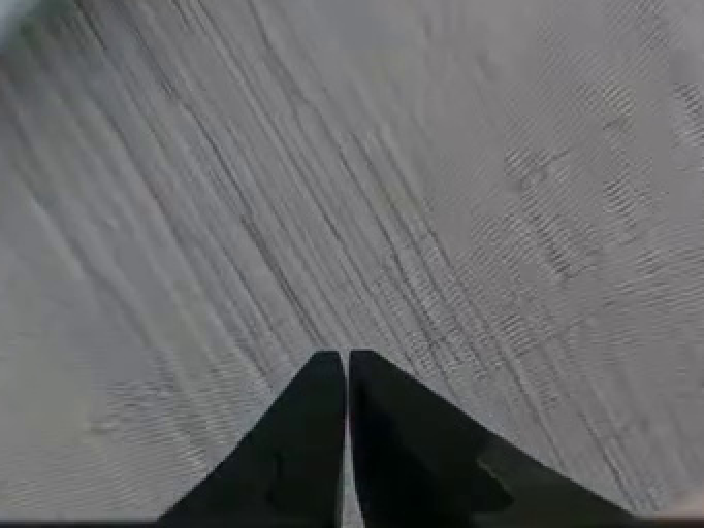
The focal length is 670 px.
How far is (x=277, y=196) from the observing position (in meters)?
0.135

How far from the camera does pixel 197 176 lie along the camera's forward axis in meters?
0.133

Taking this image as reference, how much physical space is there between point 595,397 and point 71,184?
0.117m

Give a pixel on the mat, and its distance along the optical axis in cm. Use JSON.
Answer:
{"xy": [544, 153], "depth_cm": 13.9}

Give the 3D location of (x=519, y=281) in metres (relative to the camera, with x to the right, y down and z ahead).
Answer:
(0.034, 0.004, 0.142)

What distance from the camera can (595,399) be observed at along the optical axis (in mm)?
146

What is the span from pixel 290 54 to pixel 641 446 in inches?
4.31

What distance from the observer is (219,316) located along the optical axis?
137 mm

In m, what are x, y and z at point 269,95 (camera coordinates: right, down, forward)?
(-0.017, -0.034, 0.133)

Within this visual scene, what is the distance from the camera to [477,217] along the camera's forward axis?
139 mm

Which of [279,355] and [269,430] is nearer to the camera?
[269,430]

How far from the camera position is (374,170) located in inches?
5.37

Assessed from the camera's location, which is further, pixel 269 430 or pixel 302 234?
pixel 302 234

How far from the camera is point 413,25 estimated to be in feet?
0.439

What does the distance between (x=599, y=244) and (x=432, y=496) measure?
9.2cm

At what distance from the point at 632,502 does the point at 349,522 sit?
60 mm

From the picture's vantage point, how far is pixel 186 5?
13.0 cm

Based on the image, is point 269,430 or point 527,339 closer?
point 269,430
